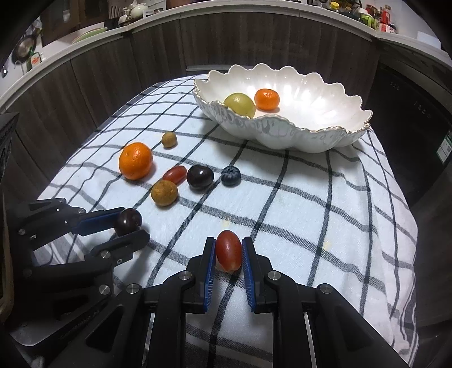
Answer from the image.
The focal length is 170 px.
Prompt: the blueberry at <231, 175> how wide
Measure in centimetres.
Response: Approximately 2.1 centimetres.

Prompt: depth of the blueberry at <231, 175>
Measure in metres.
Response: Approximately 0.179 metres.

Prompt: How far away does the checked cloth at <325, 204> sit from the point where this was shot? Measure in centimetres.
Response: Approximately 16.6 centimetres.

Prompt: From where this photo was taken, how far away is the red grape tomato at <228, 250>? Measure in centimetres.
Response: Approximately 11.6 centimetres.

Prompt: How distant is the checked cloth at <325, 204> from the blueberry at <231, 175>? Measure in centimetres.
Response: Approximately 10.6 centimetres.

